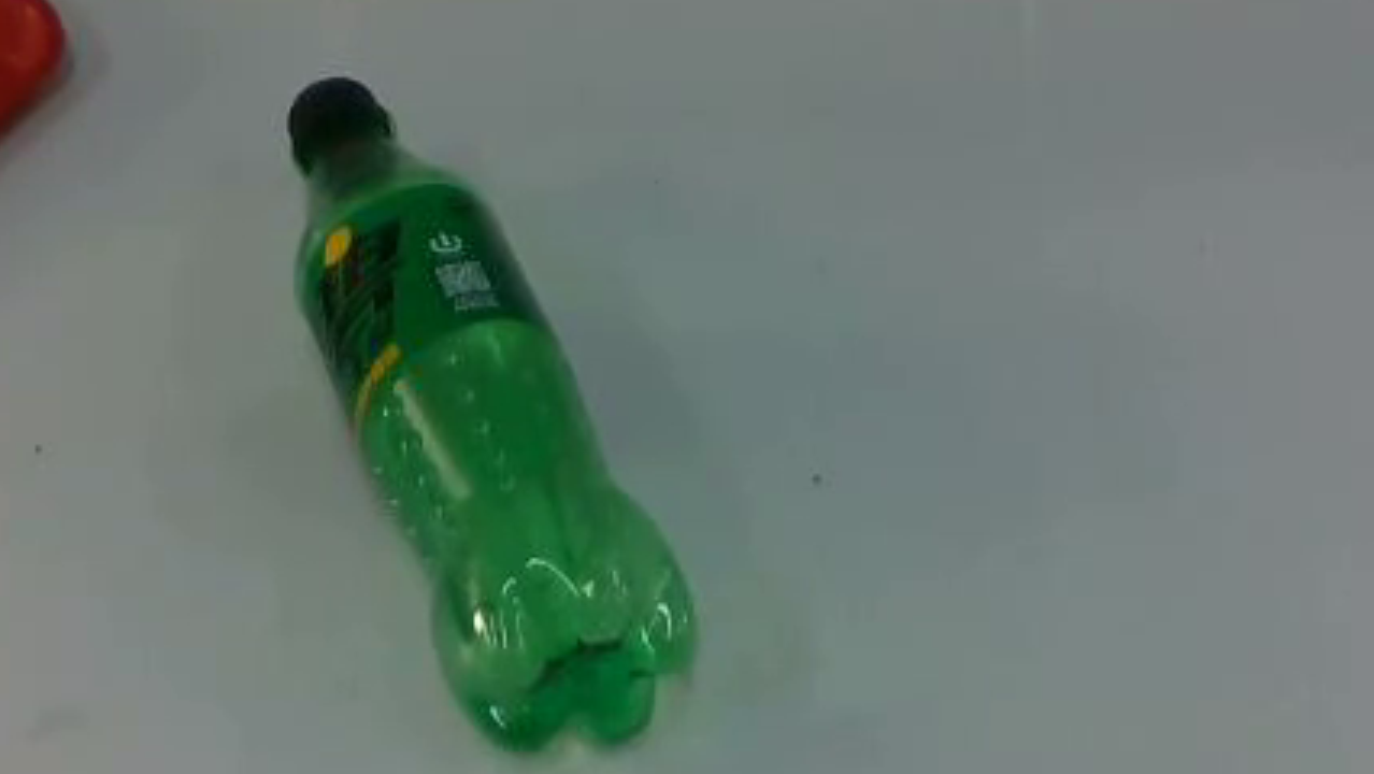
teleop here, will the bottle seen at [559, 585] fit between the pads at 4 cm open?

No.

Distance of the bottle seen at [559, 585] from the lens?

Depth: 17.7 in.

